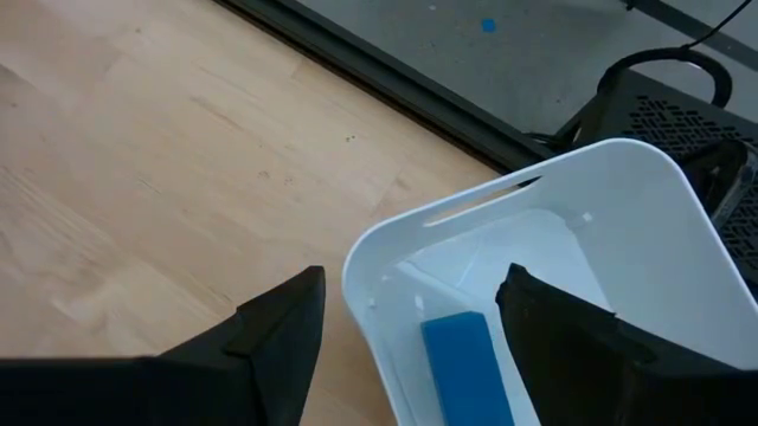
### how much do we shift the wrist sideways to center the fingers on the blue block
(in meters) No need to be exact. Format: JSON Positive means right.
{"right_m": 0.03}

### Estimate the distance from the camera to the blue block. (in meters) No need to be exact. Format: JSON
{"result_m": 0.18}

